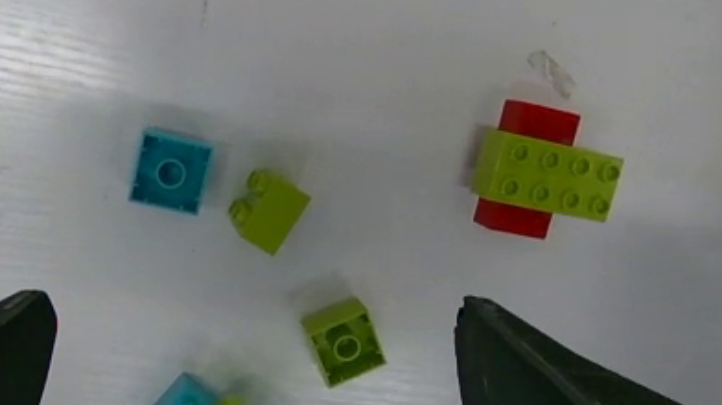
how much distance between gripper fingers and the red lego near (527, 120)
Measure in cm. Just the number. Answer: 24.3
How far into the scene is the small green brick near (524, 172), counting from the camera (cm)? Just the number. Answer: 32.9
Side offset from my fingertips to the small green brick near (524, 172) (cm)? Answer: 11.9 to the right
